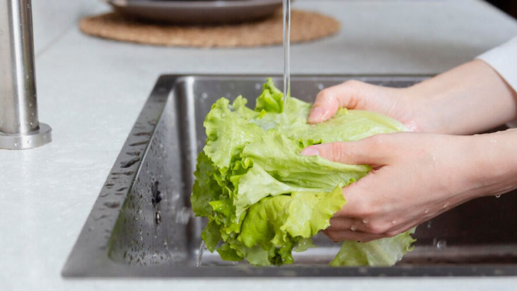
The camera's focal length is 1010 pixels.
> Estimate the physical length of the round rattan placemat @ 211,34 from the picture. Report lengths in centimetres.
33.4 cm.
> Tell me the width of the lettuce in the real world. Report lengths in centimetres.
17.1 cm.
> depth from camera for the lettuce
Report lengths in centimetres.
76.2 cm.
